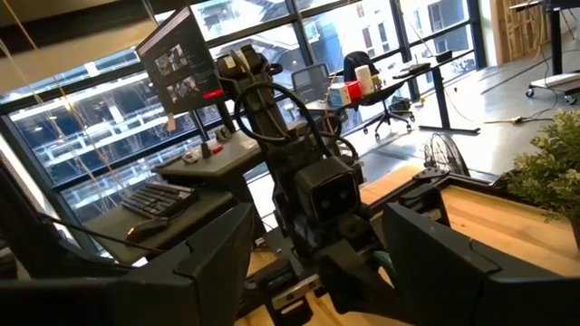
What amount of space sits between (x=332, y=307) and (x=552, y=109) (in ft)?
11.19

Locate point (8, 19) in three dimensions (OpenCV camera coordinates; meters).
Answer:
(-2.701, -1.344, 2.738)

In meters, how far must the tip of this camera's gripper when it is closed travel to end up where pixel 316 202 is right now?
0.15

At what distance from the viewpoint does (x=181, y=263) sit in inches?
2.48

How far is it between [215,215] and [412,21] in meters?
4.67

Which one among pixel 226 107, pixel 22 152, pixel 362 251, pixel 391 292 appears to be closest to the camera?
pixel 391 292

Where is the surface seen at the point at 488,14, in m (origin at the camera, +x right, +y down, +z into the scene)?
(3.066, -2.363, 4.611)

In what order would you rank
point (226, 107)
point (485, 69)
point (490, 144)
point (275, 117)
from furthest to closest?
point (485, 69), point (490, 144), point (226, 107), point (275, 117)

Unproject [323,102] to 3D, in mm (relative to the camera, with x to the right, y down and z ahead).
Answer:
(255, -544, 2672)

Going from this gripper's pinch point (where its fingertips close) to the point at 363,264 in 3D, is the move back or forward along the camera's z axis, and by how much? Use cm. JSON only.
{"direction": "forward", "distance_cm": 11.0}

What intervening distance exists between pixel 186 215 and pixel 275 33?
11.016ft

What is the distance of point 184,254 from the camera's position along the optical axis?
0.07 meters

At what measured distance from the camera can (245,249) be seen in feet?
0.30

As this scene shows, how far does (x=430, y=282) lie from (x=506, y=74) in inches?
210.68

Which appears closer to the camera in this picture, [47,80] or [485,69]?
[47,80]

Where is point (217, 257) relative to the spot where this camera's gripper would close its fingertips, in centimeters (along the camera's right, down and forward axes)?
(-2.9, 0.4, -4.0)

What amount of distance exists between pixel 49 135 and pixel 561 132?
391.9 centimetres

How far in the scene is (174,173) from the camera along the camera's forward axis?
1.16 meters

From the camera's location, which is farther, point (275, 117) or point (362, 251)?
point (275, 117)

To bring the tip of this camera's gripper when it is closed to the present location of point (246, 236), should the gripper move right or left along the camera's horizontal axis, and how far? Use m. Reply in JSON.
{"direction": "left", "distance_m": 0.026}

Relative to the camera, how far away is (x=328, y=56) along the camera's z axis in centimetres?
402.4

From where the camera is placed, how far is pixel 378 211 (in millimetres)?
666

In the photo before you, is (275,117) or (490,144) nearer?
(275,117)

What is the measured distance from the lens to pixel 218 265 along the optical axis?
6.9 cm

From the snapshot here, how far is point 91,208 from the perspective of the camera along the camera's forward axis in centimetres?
323.6

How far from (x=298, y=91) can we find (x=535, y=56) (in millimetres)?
3871

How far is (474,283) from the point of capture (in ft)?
0.20
